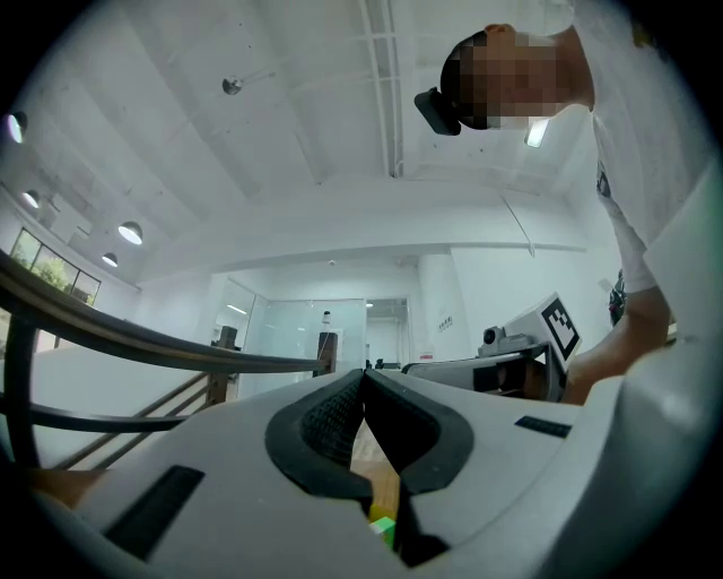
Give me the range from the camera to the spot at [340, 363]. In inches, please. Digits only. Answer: 141.1
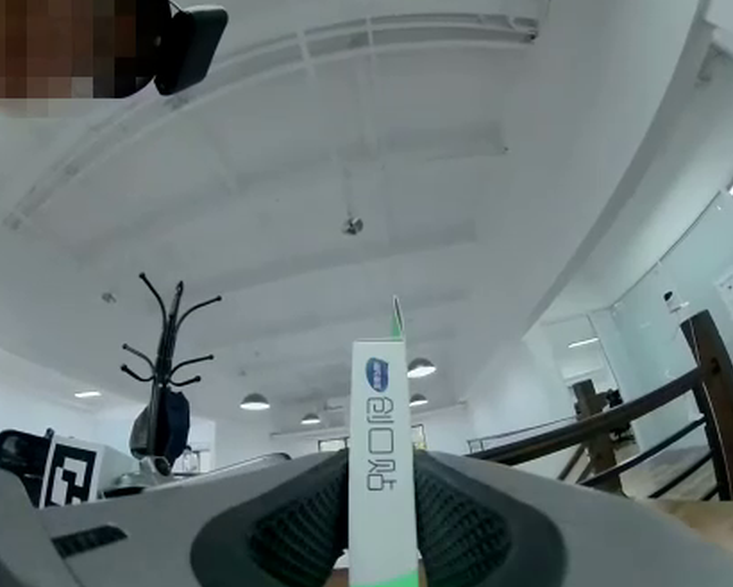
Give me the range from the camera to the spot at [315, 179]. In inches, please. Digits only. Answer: 121.9
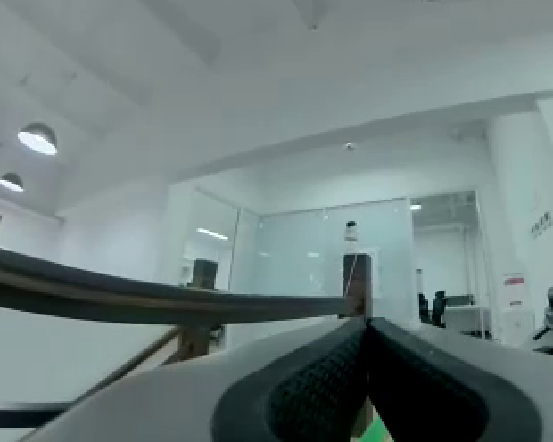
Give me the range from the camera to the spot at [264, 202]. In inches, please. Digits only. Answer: 199.3
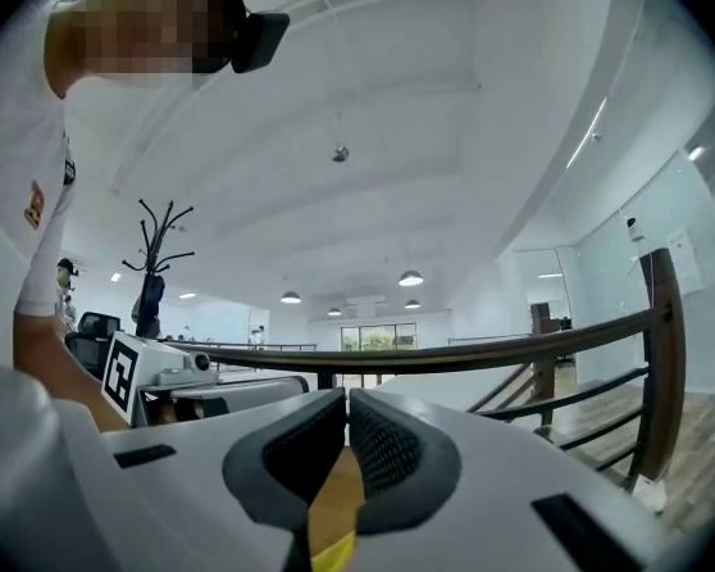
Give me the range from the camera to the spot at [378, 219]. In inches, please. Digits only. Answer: 172.9
